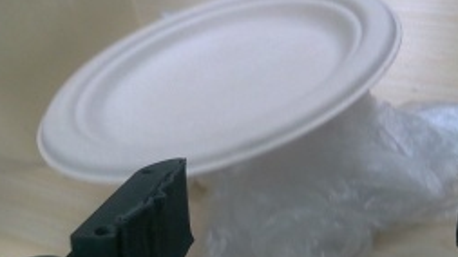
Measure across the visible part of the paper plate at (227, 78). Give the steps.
True size: about 17.5 cm
Edges: (40, 151), (394, 18)
Size in pixels = sqrt((394 - 40)^2 + (151 - 18)^2) = 378 px
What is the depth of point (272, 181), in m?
0.192
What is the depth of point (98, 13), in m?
0.265
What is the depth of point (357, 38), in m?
0.194
